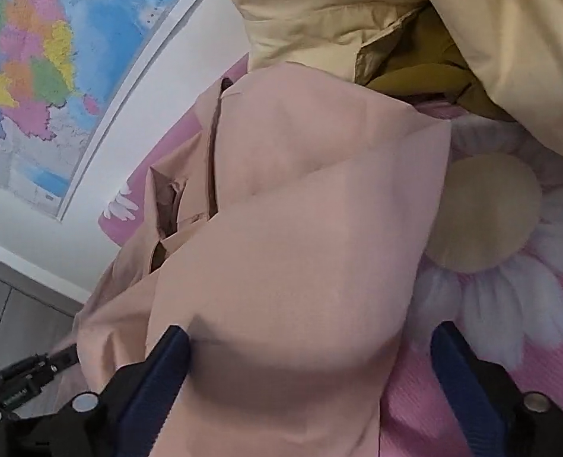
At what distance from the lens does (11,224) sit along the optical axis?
90.5 cm

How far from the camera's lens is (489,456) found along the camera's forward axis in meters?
0.061

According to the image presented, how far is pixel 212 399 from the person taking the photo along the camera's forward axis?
12.1cm

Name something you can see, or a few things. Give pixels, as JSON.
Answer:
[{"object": "wall map", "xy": [10, 3]}]

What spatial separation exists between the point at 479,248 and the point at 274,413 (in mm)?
99

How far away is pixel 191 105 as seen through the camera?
15.13 inches

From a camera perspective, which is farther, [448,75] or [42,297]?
[42,297]

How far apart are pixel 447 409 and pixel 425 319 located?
38 millimetres

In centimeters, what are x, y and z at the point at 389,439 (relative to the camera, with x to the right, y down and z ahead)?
(4.0, 8.0, 11.7)

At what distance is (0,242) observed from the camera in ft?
3.693

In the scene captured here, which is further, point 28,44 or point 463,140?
point 28,44

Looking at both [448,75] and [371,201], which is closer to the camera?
[371,201]

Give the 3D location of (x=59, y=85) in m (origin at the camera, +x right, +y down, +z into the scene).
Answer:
(-0.291, -0.184, 0.381)

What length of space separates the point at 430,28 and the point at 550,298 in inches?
5.81

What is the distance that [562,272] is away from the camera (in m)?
0.096

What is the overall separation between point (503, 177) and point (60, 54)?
1.473 feet

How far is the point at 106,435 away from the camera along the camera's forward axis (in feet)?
0.218

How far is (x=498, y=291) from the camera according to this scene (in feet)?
0.372
